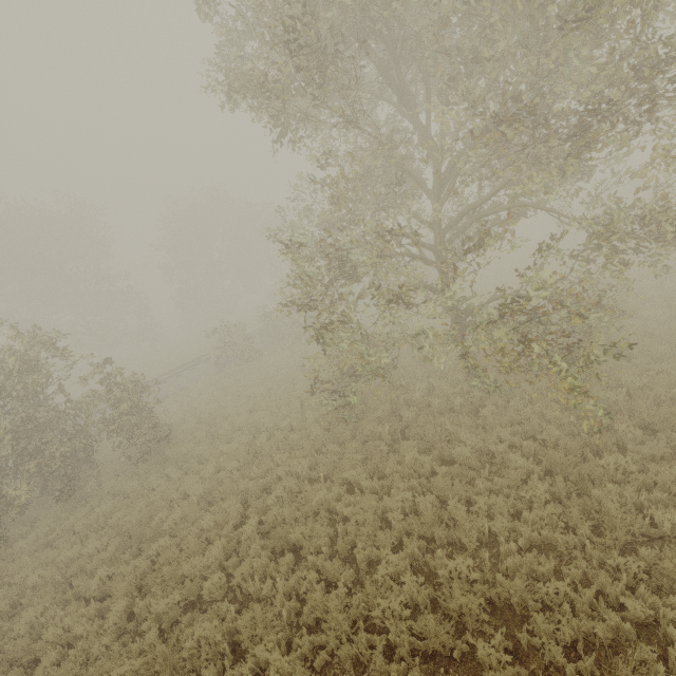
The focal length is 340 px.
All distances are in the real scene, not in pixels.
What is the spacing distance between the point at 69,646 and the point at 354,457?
7.49 metres

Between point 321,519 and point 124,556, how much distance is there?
5.54m

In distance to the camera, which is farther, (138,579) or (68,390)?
(68,390)

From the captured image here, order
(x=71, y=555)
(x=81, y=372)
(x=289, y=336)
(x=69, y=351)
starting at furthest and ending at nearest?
(x=81, y=372) → (x=289, y=336) → (x=69, y=351) → (x=71, y=555)

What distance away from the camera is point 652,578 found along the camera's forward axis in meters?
5.41

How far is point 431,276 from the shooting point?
80.0ft

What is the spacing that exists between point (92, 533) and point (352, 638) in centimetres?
885

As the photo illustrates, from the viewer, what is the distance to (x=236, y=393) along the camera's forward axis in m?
18.1

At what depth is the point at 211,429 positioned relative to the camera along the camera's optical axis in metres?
14.5

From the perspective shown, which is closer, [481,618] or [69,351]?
[481,618]

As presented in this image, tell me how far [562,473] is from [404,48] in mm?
10784

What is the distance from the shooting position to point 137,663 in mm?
6035

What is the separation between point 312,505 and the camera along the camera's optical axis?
8711 mm

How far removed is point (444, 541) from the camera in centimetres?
697

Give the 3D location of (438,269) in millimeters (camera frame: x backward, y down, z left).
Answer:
(-10523, -2121, -3141)

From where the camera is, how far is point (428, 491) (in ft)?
26.3

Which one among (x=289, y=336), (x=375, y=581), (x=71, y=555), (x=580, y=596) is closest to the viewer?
(x=580, y=596)

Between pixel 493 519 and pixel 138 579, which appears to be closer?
pixel 493 519

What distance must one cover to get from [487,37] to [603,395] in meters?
8.88

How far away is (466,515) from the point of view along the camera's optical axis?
677 centimetres

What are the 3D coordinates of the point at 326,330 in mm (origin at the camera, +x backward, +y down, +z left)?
(-8445, -198, 277)
